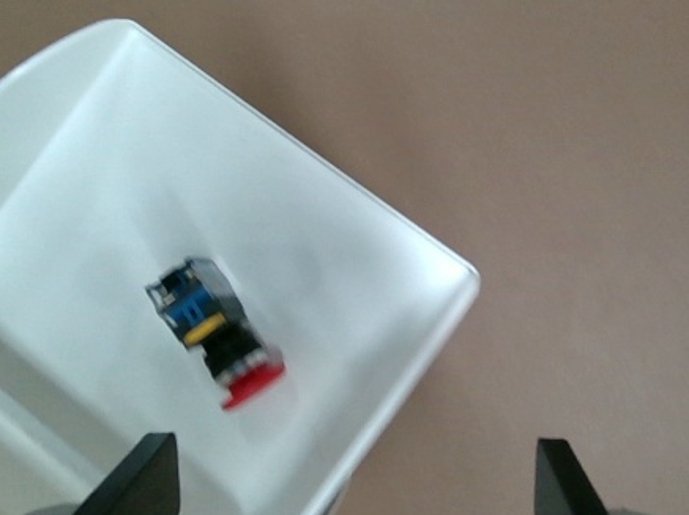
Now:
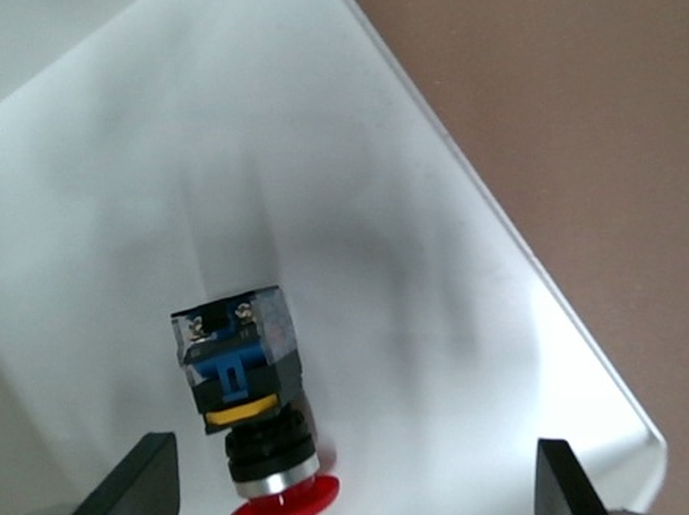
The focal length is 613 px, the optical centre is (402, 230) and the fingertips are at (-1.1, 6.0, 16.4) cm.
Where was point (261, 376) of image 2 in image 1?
[211, 308]
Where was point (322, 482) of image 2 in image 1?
[274, 366]
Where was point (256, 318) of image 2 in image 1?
[198, 276]
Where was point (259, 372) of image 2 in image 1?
[209, 306]
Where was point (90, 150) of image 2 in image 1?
[68, 216]
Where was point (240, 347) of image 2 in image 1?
[192, 293]
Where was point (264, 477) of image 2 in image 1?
[231, 365]
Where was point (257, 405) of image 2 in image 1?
[211, 321]
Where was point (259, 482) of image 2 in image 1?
[229, 370]
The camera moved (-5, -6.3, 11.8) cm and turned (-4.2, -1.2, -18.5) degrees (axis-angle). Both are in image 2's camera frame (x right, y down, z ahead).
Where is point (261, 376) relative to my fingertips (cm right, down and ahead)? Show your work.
In image 1: (211, 308)
Lens distortion: small
Corrected for the turn = (211, 308) rotated by (4.2, 1.2, 18.5) degrees = (218, 201)
Parallax in y = 201 - 376 = -175 px
Pixels from centre = 201 - 230 = -29 px
Depth = (focal length * move down - pixels from centre * move ahead) / parallax = (613 * (-6.3) - (-29) * 11.8) / (-175) = (-3861.9 - (-342.2)) / (-175) = -3519.7 / (-175) = 20.1 cm
Right of the camera = (x - centre x) * depth / focal length = (261 - 402) * 20.1 / 613 = -4.6 cm
Down from the camera = (y - centre y) * depth / focal length = (376 - 230) * 20.1 / 613 = 4.8 cm
Offset = (right, down, depth) - fingertips = (-4.6, 4.8, 20.1) - (-1.1, 6.0, 16.4) = (-3.5, -1.2, 3.7) cm
Between the fingers? no
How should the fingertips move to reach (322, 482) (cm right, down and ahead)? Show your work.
In image 1: (274, 366)
Lens distortion: small
Corrected for the turn = (274, 366) rotated by (4.2, 1.2, 18.5) degrees = (260, 275)
Parallax in y = 275 - 482 = -207 px
Pixels from centre = 275 - 230 = 45 px
Depth = (focal length * move down - pixels from centre * move ahead) / parallax = (613 * (-6.3) - 45 * 11.8) / (-207) = (-3861.9 - 531) / (-207) = -4392.9 / (-207) = 21.2 cm
Right of the camera = (x - centre x) * depth / focal length = (322 - 402) * 21.2 / 613 = -2.8 cm
Down from the camera = (y - centre y) * depth / focal length = (482 - 230) * 21.2 / 613 = 8.7 cm
Offset = (right, down, depth) - fingertips = (-2.8, 8.7, 21.2) - (-1.1, 6.0, 16.4) = (-1.7, 2.7, 4.8) cm
Between the fingers? no
